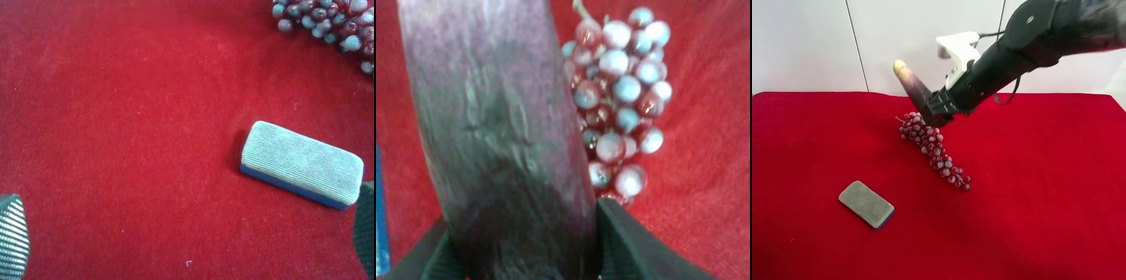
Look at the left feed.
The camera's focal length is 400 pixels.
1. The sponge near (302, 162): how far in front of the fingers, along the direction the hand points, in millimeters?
241 mm.
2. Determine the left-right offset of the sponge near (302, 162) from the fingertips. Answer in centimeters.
From here, 11.8 cm right.
